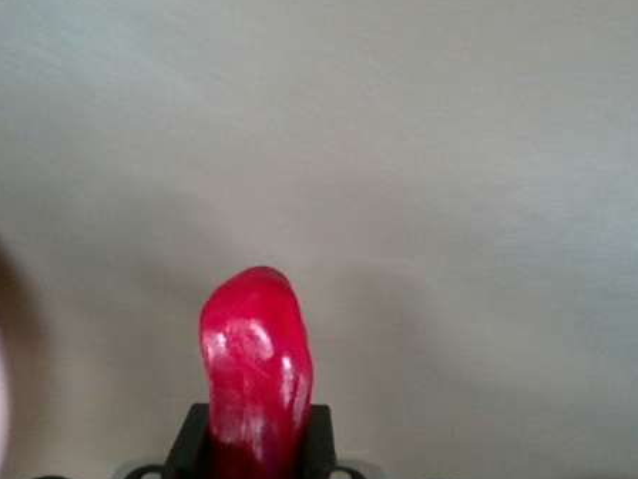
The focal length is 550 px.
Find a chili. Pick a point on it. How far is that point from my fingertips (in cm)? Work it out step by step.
Where the fingertips would meet: at (258, 458), depth ≈ 16.4 cm
Chili: at (254, 436), depth ≈ 13.1 cm
Forward = object depth - fingertip depth = 13.1 - 16.4 = -3.3 cm
Right of the fingertips ≈ 0.1 cm
Down from the fingertips ≈ -1.8 cm
Straight-line distance = √(forward² + right² + down²) = √((-3.3)² + 0.1² + (-1.8)²) = 3.8 cm
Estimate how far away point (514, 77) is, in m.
0.21
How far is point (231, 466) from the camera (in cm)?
13.3
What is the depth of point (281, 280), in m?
0.14
